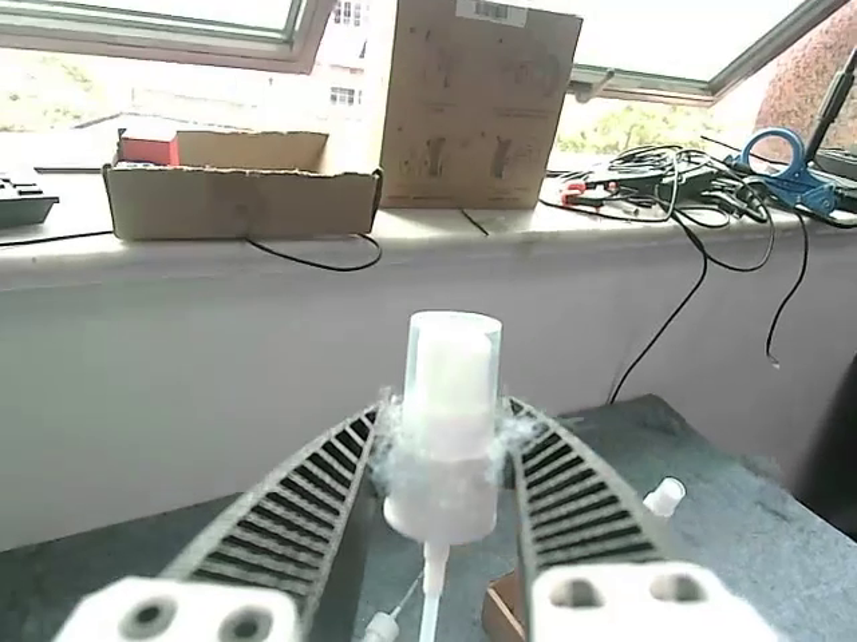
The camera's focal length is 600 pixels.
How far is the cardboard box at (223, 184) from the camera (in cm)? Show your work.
Actual size ≈ 18.6 cm
Opposite edges: (106, 186), (378, 183)
Size in pixels = √((378 - 106)² + (186 - 183)²) = 272 px
Distance from the camera = focal length · actual size / size in pixels = 600 · 18.6 / 272 = 41.0 cm
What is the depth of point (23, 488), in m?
0.483
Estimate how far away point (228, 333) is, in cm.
51.2
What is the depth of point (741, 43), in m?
1.100
